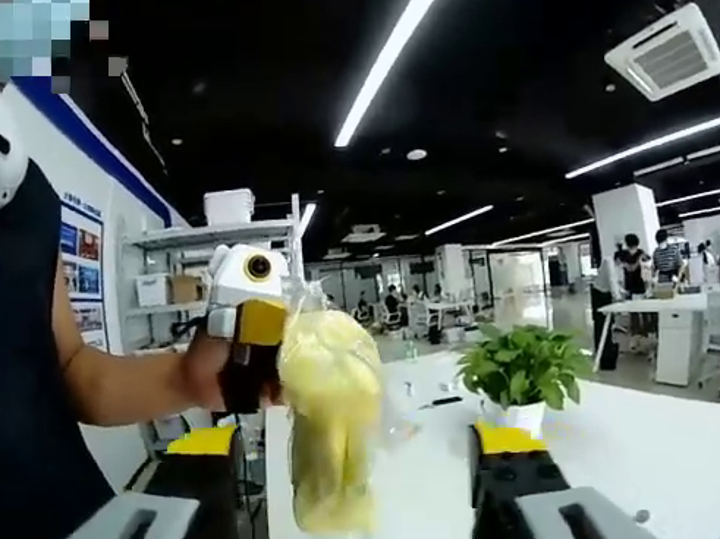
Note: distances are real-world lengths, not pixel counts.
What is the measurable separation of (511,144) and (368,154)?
1681 mm

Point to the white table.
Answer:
(648, 460)

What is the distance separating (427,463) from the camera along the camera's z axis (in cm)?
65.8

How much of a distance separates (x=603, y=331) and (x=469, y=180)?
8.998ft

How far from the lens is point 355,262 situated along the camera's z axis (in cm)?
598.5

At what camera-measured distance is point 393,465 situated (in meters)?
0.677

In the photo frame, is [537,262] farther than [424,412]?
Yes

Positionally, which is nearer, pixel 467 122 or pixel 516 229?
pixel 467 122

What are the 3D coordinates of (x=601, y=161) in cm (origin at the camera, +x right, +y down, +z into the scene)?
(304.6, -143.6, 284.8)

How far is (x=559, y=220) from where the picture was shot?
5.071 m

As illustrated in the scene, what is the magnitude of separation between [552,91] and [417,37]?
1368 mm

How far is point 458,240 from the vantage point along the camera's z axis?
19.588ft

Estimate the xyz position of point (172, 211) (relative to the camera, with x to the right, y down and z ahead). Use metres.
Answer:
(-2.340, -0.767, 3.322)

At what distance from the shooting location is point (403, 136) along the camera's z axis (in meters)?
3.064

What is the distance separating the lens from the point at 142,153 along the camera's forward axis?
2217 millimetres

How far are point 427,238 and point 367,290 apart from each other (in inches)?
61.16

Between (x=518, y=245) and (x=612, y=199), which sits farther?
(x=518, y=245)

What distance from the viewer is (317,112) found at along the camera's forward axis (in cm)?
250.8
